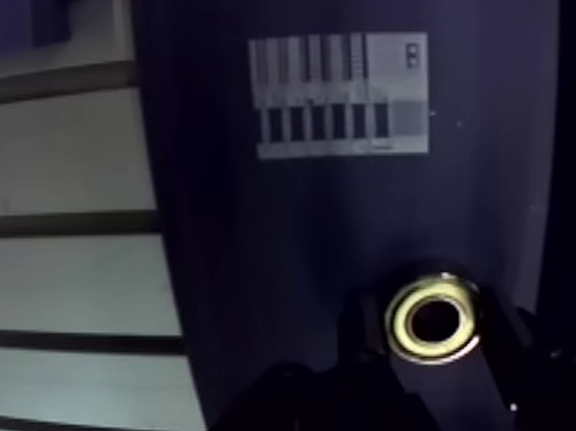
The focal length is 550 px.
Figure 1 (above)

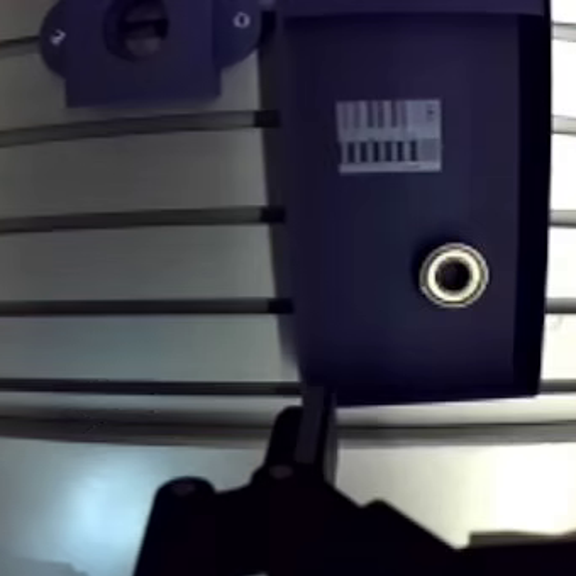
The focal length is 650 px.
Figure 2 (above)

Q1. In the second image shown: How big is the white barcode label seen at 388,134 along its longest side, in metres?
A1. 0.051

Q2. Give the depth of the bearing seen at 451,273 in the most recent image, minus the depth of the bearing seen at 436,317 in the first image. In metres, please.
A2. 0.152

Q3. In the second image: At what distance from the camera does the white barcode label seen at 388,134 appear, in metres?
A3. 0.309

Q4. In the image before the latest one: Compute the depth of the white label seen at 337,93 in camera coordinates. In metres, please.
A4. 0.151

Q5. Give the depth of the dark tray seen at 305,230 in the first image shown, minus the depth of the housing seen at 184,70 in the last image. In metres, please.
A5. -0.105

